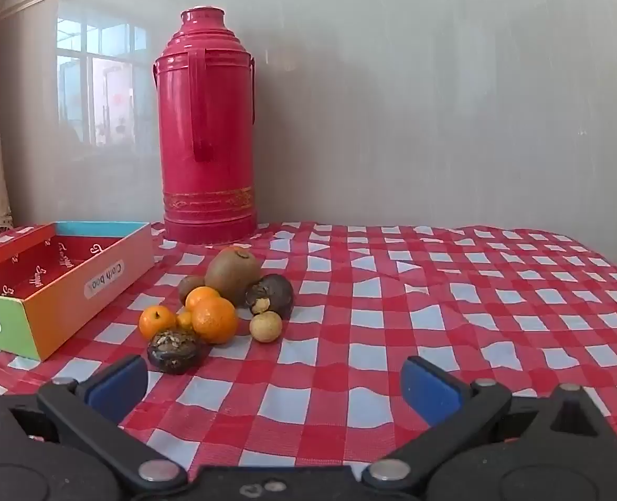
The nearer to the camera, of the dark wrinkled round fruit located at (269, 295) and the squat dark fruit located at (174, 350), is the squat dark fruit.
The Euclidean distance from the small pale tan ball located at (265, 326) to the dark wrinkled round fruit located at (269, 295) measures 46 mm.
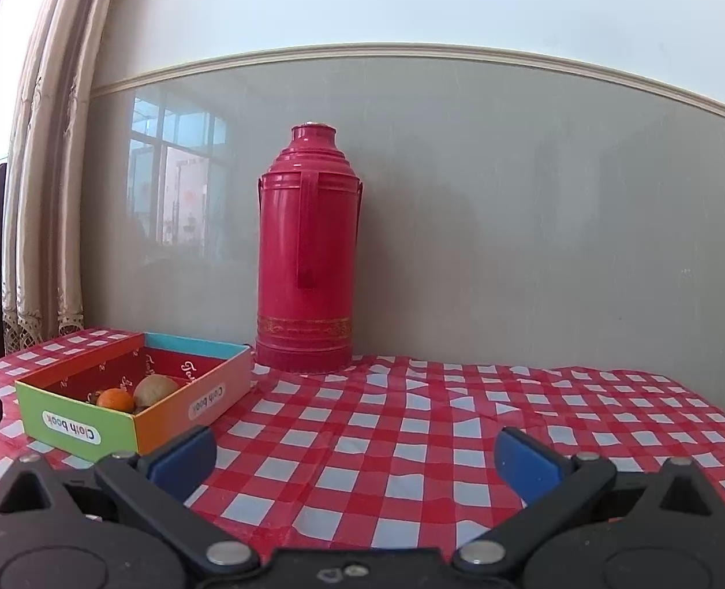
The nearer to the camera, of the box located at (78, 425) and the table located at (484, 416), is the box.
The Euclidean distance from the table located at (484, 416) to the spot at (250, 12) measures 837 mm.
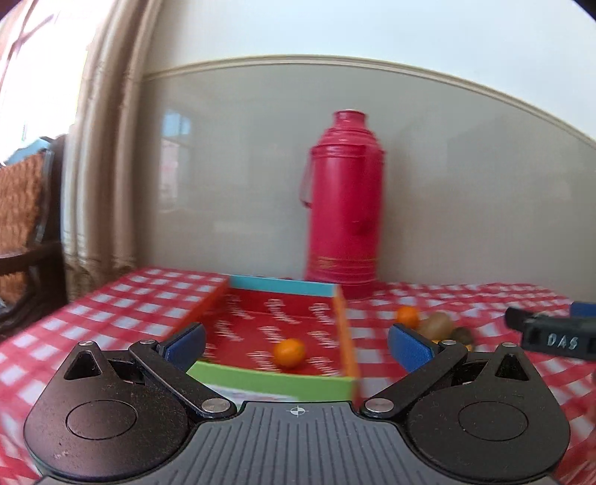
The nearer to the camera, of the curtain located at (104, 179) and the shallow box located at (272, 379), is the shallow box.
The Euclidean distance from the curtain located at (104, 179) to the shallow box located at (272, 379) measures 650 mm.
